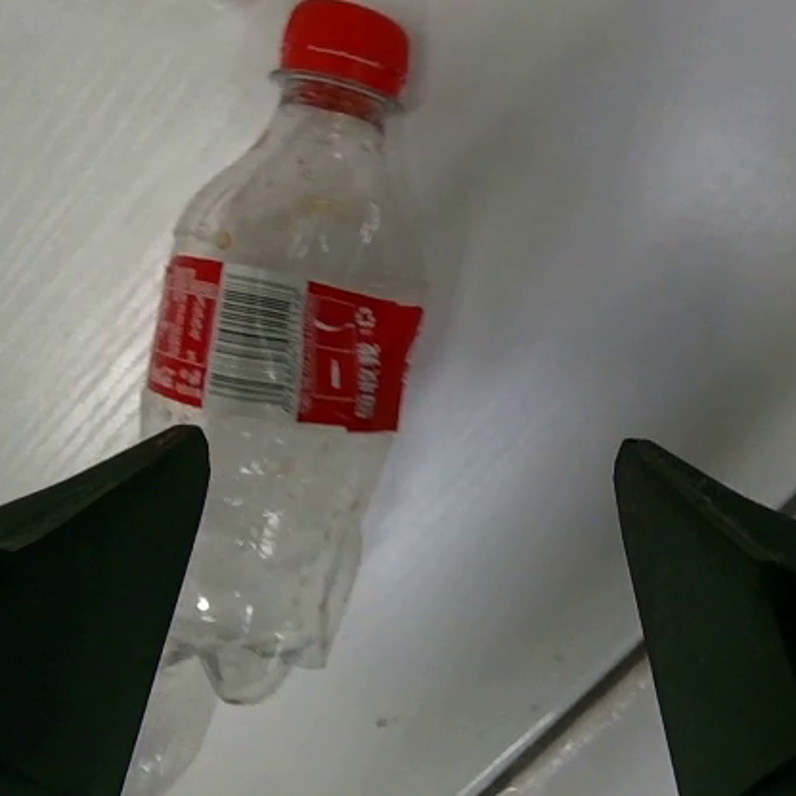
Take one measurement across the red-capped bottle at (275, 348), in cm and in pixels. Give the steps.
Actual size ~ 5.6 cm
Opposite edges: (157, 323), (404, 376)
Size in the image = sqrt((404 - 157)**2 + (376 - 323)**2) = 253 px
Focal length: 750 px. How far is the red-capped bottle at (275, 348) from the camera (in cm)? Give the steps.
Depth = focal length * actual size / size in the image = 750 * 5.6 / 253 = 16.6 cm
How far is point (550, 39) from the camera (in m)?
0.197
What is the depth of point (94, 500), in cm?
10.3
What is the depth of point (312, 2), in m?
0.169
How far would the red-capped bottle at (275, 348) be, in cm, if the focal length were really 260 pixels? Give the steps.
Depth = focal length * actual size / size in the image = 260 * 5.6 / 253 = 5.8 cm
